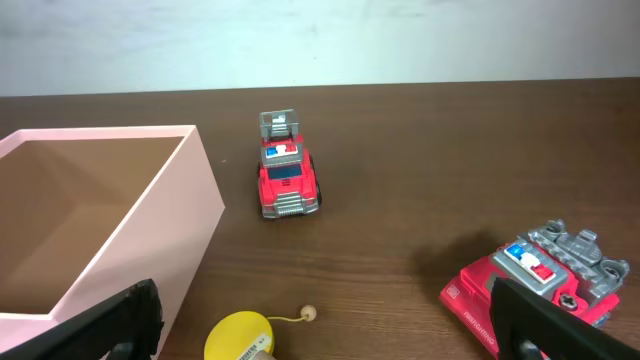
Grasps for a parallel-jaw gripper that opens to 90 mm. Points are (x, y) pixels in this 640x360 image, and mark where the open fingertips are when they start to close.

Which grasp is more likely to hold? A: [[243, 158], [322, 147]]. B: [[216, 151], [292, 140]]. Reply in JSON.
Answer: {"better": "A", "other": "finger_hits_object"}

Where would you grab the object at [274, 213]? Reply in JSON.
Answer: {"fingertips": [[253, 159], [312, 150]]}

